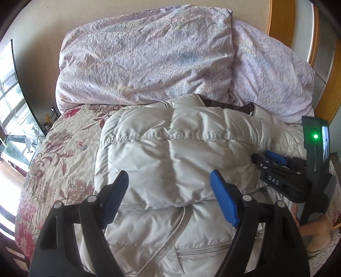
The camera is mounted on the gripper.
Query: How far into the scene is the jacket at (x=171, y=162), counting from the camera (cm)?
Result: The jacket at (x=171, y=162) sits about 17.2 cm away.
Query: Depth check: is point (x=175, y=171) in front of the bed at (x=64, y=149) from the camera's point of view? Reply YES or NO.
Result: YES
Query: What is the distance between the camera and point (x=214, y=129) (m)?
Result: Point (x=214, y=129) sits about 0.200 m away.
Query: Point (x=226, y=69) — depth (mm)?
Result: Estimated at 324 mm.
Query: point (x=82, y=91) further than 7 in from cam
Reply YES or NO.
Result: YES
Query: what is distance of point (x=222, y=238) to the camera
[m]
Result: About 0.114 m from the camera.
